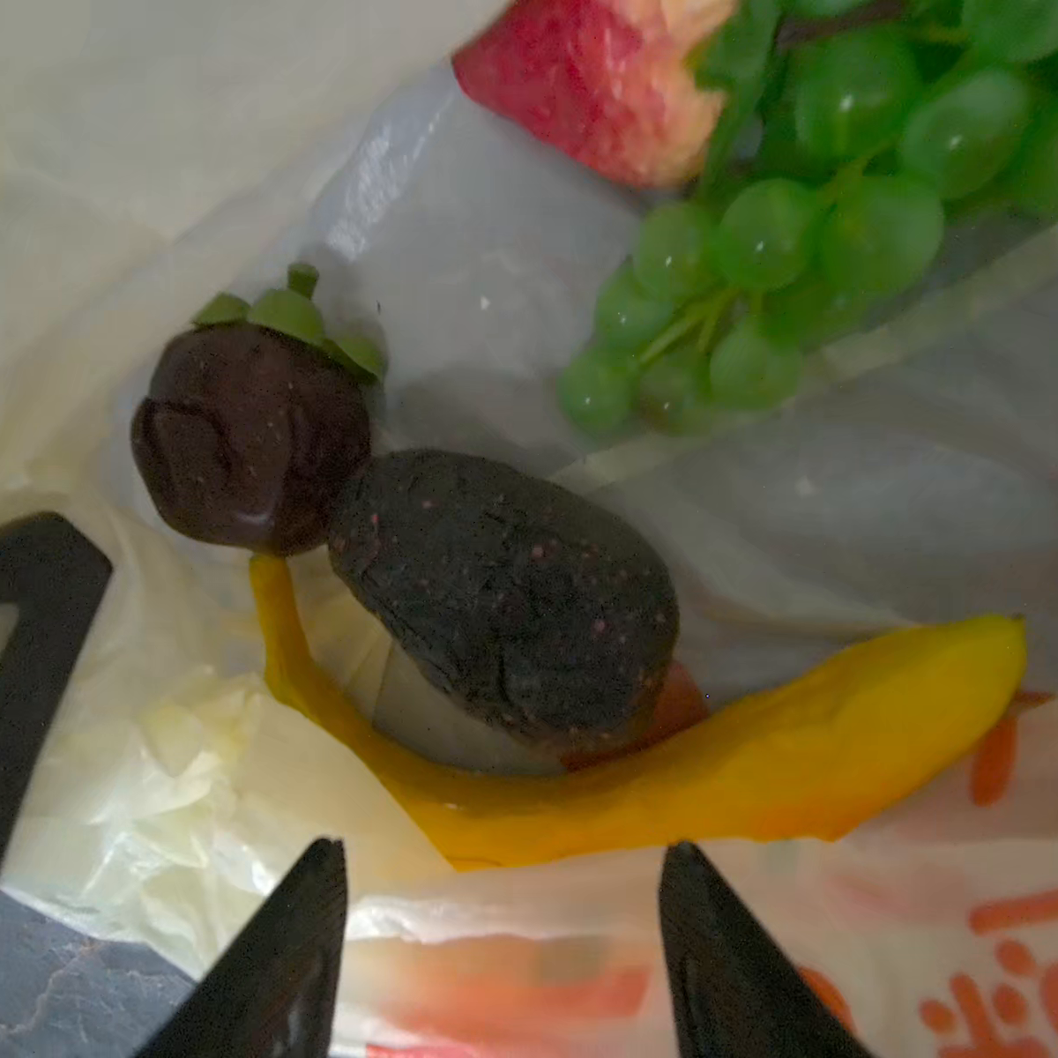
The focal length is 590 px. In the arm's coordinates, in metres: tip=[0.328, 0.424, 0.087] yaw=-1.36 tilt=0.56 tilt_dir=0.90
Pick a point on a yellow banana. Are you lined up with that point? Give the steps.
Yellow banana: pixel (749, 761)
Where the gripper would land: (597, 715)
Offset right in the picture ≈ 0.038 m
Offset up in the picture ≈ 0.003 m
Picture right, in the arm's axes = (cos(yaw), sin(yaw)) = (cos(-1.36), sin(-1.36)) = (0.209, -0.978)
Picture up, in the arm's axes = (-sin(yaw), cos(yaw)) = (0.978, 0.209)
Move = offset right * picture right + offset up * picture up = 0.038 * (0.209, -0.978) + 0.003 * (0.978, 0.209) = (0.011, -0.037) m
New position = tip + move = (0.328, 0.424) + (0.011, -0.037) = (0.339, 0.387) m
Distance to move = sqrt(0.011^2 + (-0.037)^2) = 0.039 m
Lined up (within 0.02 m)? 0.039 >= 0.02, so no
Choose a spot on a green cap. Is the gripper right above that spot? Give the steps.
Green cap: pixel (290, 316)
Where the gripper would land: (597, 715)
Offset right in the picture ≈ -0.071 m
Offset up in the picture ≈ 0.098 m
Picture right, in the arm's axes = (cos(yaw), sin(yaw)) = (cos(-1.36), sin(-1.36)) = (0.209, -0.978)
Picture up, in the arm's axes = (-sin(yaw), cos(yaw)) = (0.978, 0.209)
Move = offset right * picture right + offset up * picture up = -0.071 * (0.209, -0.978) + 0.098 * (0.978, 0.209) = (0.081, 0.090) m
New position = tip + move = (0.328, 0.424) + (0.081, 0.090) = (0.409, 0.514) m
Distance to move = sqrt(0.081^2 + 0.090^2) = 0.121 m
Lined up (within 0.02 m)? 0.121 >= 0.02, so no
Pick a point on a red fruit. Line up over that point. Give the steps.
Red fruit: pixel (584, 82)
Where the gripper would land: (597, 715)
Offset right in the picture ≈ 0.007 m (measured parallel to the ground, though from here the point appears left of the landing spot)
Offset up in the picture ≈ 0.127 m
Picture right, in the arm's axes = (cos(yaw), sin(yaw)) = (cos(-1.36), sin(-1.36)) = (0.209, -0.978)
Picture up, in the arm's axes = (-sin(yaw), cos(yaw)) = (0.978, 0.209)
Move = offset right * picture right + offset up * picture up = 0.007 * (0.209, -0.978) + 0.127 * (0.978, 0.209) = (0.126, 0.020) m
New position = tip + move = (0.328, 0.424) + (0.126, 0.020) = (0.454, 0.444) m
Distance to move = sqrt(0.126^2 + 0.020^2) = 0.128 m
Lined up before the move (within 0.02 m)? 0.128 >= 0.02, so no
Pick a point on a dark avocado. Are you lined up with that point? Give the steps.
Dark avocado: pixel (511, 596)
Where the gripper would land: (597, 715)
Offset right in the picture ≈ -0.005 m
Offset up in the picture ≈ 0.037 m
Picture right, in the arm's axes = (cos(yaw), sin(yaw)) = (cos(-1.36), sin(-1.36)) = (0.209, -0.978)
Picture up, in the arm's axes = (-sin(yaw), cos(yaw)) = (0.978, 0.209)
Move = offset right * picture right + offset up * picture up = -0.005 * (0.209, -0.978) + 0.037 * (0.978, 0.209) = (0.035, 0.013) m
New position = tip + move = (0.328, 0.424) + (0.035, 0.013) = (0.363, 0.437) m
Distance to move = sqrt(0.035^2 + 0.013^2) = 0.037 m
Lined up (within 0.02 m)? 0.037 >= 0.02, so no
